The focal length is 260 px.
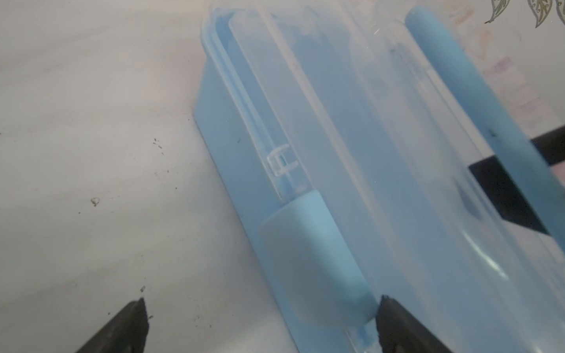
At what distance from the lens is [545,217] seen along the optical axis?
0.298ft

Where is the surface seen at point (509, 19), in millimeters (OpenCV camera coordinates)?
(422, -277, 518)

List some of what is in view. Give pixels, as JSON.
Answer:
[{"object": "clear lid", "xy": [359, 98]}, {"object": "blue latch", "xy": [310, 262]}]

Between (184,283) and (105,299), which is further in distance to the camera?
(184,283)

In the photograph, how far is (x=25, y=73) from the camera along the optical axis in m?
0.15

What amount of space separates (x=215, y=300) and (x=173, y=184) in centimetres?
7.0

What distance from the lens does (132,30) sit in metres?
0.19

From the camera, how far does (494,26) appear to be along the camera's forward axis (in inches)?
21.09

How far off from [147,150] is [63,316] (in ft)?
0.30

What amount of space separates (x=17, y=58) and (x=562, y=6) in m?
0.73

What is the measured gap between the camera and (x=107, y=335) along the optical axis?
0.07 metres

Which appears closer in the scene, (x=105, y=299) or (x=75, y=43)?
(x=105, y=299)

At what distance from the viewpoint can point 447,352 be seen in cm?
7.3

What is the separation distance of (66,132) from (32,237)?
5.7 cm

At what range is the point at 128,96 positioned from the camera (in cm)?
17.1

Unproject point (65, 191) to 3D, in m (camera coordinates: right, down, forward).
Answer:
(-0.118, 0.007, 0.136)

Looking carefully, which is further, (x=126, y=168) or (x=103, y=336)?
(x=126, y=168)

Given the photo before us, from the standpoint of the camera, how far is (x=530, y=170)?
91 millimetres
